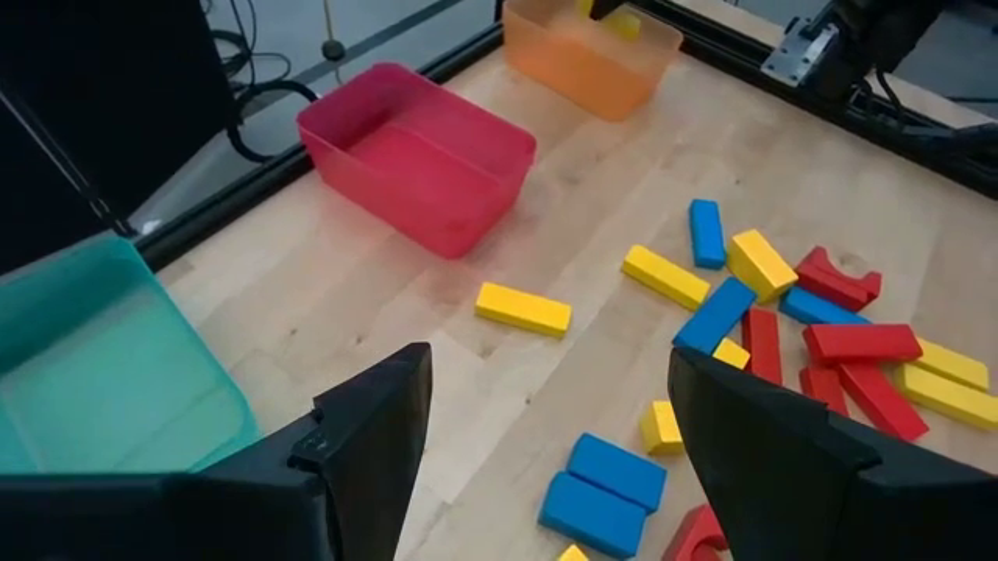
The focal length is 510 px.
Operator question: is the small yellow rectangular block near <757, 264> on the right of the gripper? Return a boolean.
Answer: True
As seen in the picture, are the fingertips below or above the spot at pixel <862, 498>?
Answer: The fingertips appear above the spot at pixel <862, 498> in the picture.
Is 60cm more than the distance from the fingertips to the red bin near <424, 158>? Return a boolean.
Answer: True
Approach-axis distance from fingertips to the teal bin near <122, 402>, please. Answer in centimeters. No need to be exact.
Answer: 20cm from the fingertips.
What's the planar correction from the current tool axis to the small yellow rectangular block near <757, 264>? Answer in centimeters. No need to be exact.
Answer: To center the small yellow rectangular block near <757, 264> on the tool axis, the gripper moves 21cm right and 8cm down.
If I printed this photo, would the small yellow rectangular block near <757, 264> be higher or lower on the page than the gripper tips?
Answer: In the photo, the small yellow rectangular block near <757, 264> appears higher than the gripper tips.
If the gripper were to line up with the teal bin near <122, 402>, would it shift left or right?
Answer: Looks like left.
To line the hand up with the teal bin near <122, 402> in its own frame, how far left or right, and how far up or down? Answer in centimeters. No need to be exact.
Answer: The alignment correction needed for the teal bin near <122, 402> in the gripper's own frame is 27cm left and 14cm down.
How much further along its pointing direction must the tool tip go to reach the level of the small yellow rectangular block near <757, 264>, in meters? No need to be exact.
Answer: The small yellow rectangular block near <757, 264> is 0.33m ahead.
